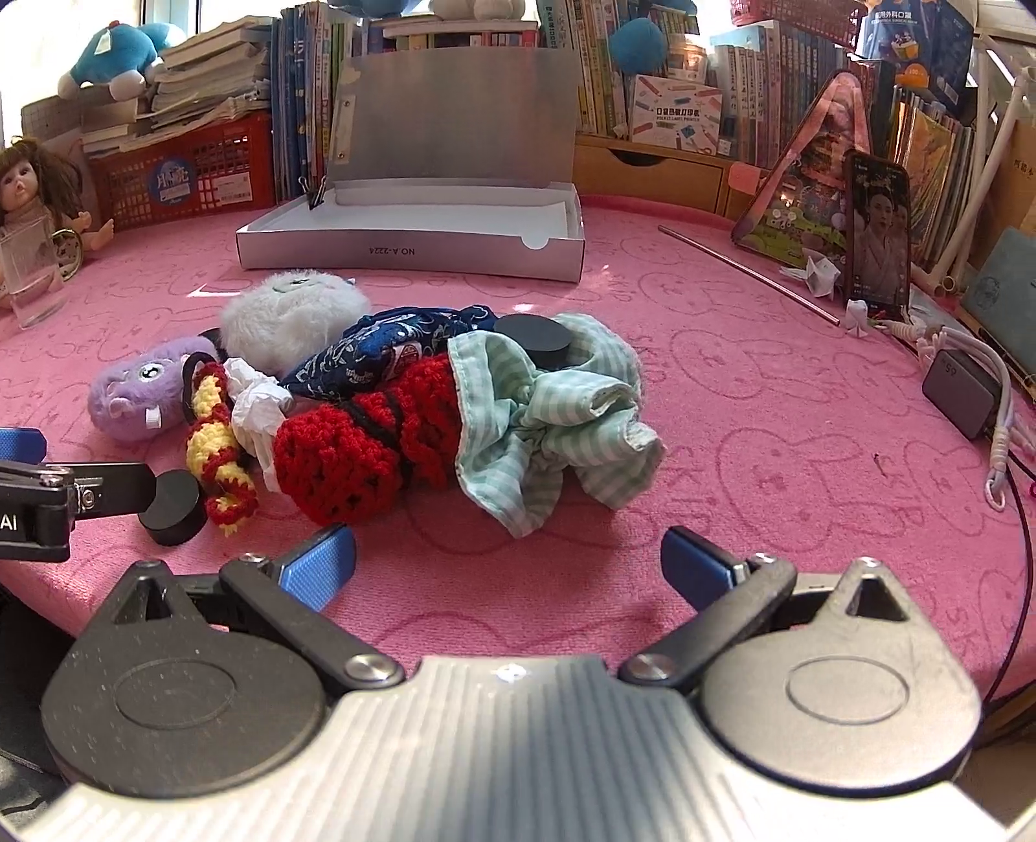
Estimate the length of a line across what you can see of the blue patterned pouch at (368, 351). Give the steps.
Actual size ~ 8.4 cm
Edges: (289, 391), (456, 309)
Size in pixels = sqrt((456 - 289)**2 + (391 - 309)**2) = 186 px
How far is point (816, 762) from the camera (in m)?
0.033
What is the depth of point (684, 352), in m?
0.288
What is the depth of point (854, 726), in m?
0.036
